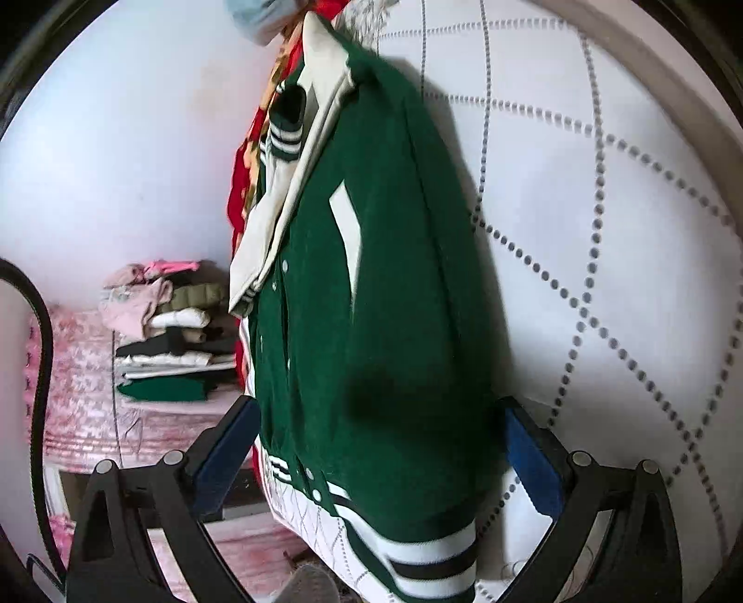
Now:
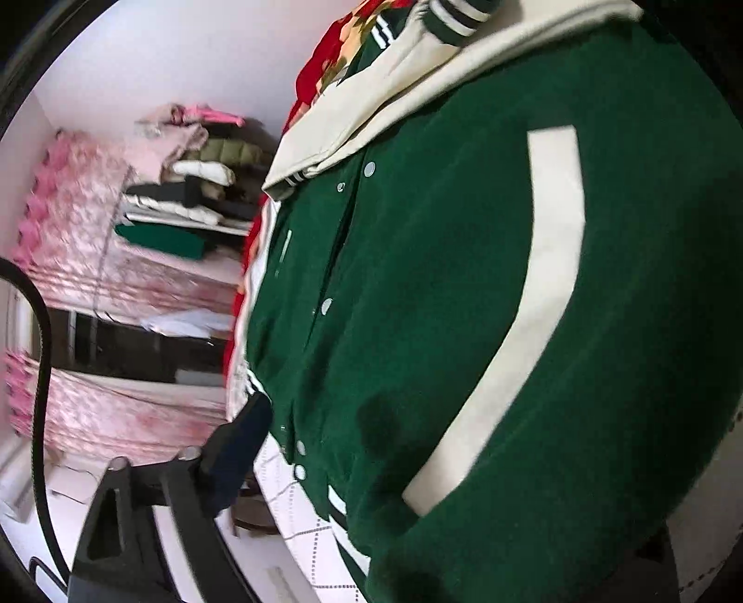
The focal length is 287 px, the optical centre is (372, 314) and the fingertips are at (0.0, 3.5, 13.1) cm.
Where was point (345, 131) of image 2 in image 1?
[263, 247]
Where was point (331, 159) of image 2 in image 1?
[264, 270]
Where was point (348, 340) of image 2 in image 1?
[301, 367]
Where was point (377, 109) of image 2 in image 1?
[274, 224]
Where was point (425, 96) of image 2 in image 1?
[291, 206]
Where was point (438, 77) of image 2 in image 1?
[291, 189]
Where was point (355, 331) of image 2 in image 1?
[302, 360]
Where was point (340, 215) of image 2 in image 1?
[279, 304]
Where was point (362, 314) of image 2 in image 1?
[302, 349]
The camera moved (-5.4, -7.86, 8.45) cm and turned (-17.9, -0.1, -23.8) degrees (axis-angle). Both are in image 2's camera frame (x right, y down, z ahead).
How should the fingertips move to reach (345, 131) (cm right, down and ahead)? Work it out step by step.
Same point in image 1: (263, 247)
Lens distortion: too large to triangulate
Estimated depth ~ 25.1 cm
Right of the camera ~ -2.8 cm
Down from the camera ~ -18.8 cm
Offset = (right, down, depth) - fingertips = (-2.8, -18.8, 25.1) - (0.0, 3.5, 13.1) = (-2.8, -22.3, 12.0) cm
Between the fingers? no
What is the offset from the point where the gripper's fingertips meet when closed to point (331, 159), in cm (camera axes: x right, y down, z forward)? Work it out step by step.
Same point in image 1: (264, 270)
Lens distortion: too large to triangulate
Estimated depth ~ 28.9 cm
Right of the camera ~ -4.6 cm
Down from the camera ~ -17.5 cm
Offset = (right, down, depth) - fingertips = (-4.6, -17.5, 28.9) - (0.0, 3.5, 13.1) = (-4.6, -21.0, 15.8) cm
Between the fingers? no
